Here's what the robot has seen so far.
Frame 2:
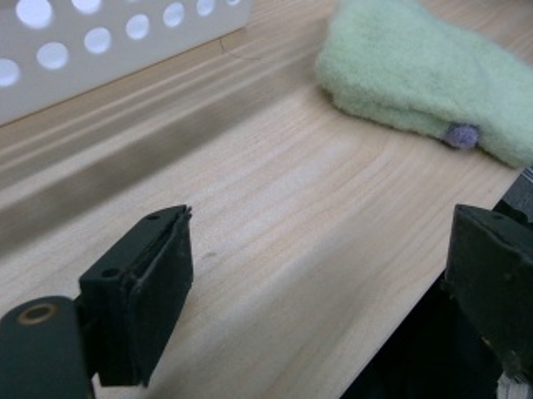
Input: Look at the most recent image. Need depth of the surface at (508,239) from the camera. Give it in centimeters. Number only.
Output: 7.1
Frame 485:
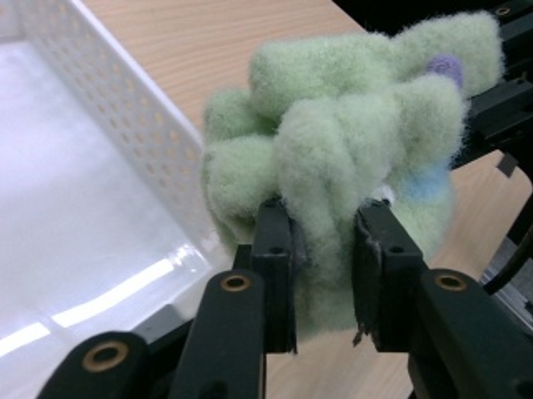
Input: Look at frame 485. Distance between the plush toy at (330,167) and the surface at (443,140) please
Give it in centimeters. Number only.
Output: 3.3
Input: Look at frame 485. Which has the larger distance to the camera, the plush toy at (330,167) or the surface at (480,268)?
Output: surface at (480,268)
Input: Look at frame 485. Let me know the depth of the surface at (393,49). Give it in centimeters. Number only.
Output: 11.9
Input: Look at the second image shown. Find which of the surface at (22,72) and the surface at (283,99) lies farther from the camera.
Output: surface at (22,72)
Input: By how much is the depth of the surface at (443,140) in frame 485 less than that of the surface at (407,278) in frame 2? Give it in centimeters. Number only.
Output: 3.5
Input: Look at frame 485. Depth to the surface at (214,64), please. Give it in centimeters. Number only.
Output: 37.0
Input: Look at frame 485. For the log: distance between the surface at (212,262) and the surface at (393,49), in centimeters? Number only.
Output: 18.0
